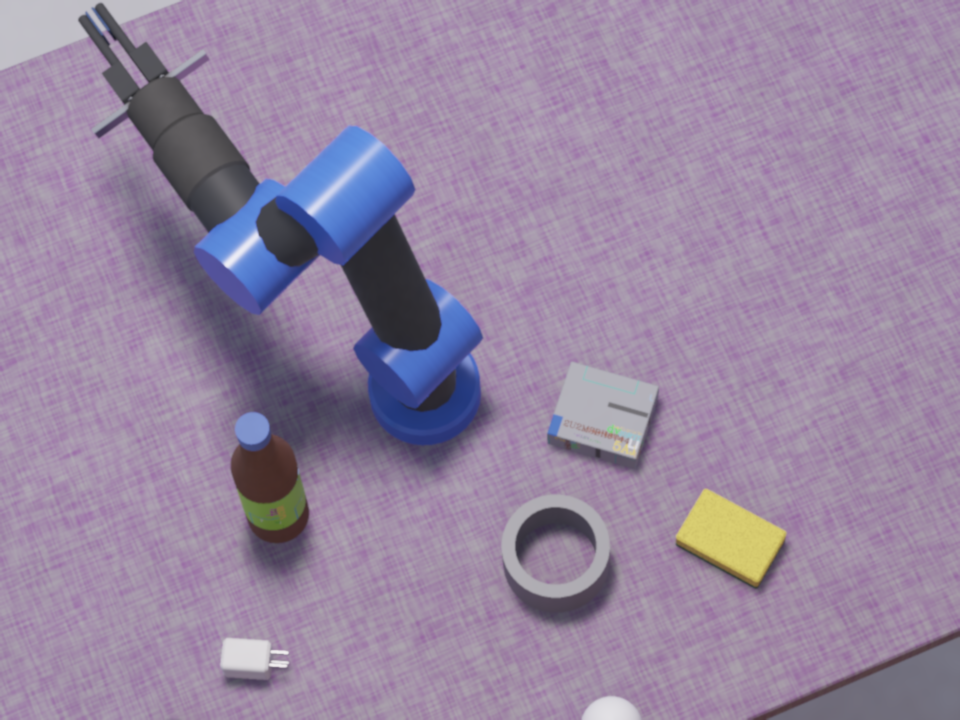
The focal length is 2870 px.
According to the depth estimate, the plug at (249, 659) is 2.65m from the camera.
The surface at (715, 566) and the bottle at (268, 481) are 0.44m apart.
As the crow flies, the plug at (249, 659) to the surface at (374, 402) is 0.28m.
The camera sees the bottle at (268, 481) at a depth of 2.59m.
